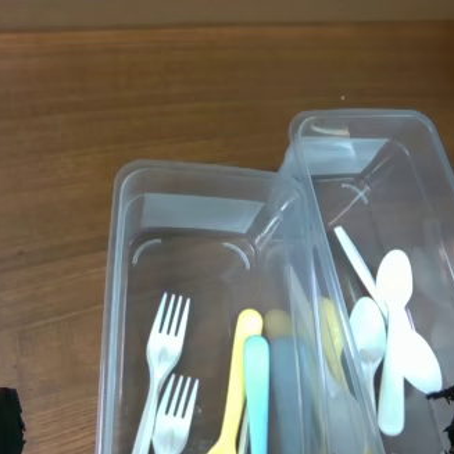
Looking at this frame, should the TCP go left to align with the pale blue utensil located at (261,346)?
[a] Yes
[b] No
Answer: [b]
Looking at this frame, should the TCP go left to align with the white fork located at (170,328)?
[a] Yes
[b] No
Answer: [a]
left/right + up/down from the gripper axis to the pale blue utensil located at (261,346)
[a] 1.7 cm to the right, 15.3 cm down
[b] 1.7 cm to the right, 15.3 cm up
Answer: [a]
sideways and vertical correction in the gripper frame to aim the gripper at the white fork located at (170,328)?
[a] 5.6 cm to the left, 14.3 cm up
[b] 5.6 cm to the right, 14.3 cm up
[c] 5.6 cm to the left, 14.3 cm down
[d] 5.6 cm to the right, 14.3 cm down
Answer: [c]
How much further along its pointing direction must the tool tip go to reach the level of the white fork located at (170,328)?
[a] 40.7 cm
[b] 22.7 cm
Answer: [b]
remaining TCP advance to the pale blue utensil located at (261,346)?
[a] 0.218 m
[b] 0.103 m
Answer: [a]
